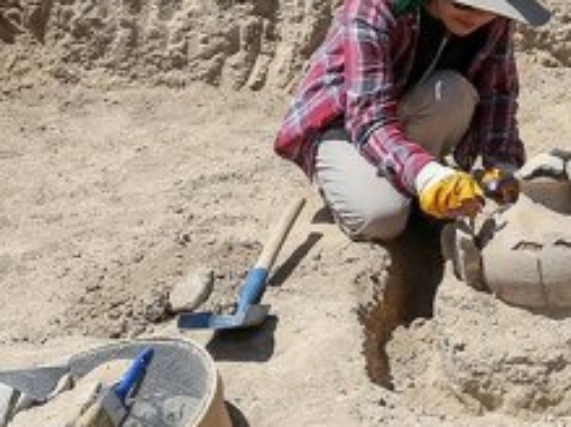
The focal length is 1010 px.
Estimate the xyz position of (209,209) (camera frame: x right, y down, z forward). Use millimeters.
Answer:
(-291, -21, 4191)

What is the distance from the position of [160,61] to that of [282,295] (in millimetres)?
2498

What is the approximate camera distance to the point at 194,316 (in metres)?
3.17

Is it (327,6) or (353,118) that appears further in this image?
(327,6)

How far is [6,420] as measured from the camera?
2548 millimetres

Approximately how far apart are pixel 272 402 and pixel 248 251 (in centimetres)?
101

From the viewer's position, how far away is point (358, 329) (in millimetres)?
3099

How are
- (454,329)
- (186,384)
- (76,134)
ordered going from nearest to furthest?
(186,384), (454,329), (76,134)

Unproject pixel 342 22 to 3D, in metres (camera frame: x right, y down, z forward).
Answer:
(0.19, -0.65, 3.38)

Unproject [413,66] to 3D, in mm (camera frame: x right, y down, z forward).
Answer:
(453, -524, 3548)

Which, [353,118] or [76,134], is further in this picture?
[76,134]

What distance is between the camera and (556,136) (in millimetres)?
4452

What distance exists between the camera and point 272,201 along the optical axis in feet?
13.7

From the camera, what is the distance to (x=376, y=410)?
8.97ft

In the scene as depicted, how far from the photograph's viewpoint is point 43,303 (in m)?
3.65

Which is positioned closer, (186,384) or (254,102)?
(186,384)

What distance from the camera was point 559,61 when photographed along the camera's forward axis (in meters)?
5.01

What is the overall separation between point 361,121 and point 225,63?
89.5 inches

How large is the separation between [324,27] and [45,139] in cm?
148

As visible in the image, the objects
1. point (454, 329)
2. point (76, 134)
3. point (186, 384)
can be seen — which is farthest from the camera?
point (76, 134)

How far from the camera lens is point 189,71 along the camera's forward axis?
5487 mm

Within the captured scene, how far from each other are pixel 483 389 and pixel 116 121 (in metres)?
2.92

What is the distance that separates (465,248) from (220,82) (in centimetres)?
264
